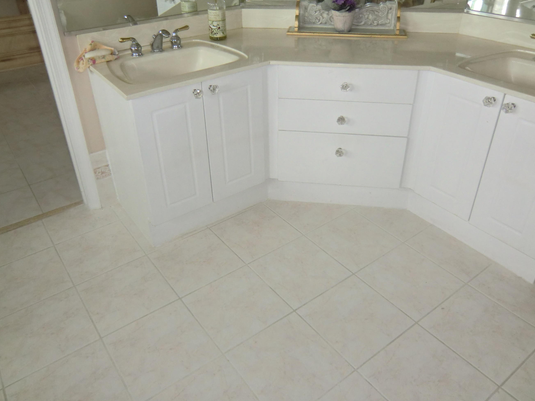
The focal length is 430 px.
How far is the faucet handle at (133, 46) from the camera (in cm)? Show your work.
Edges: (124, 37), (140, 55)
True size ≈ 11.4 cm
Apparent size = √((140 − 124)² + (55 − 37)²) = 24 px
Depth = focal length × true size ÷ apparent size = 430 × 11.4 ÷ 24 = 204.2 cm
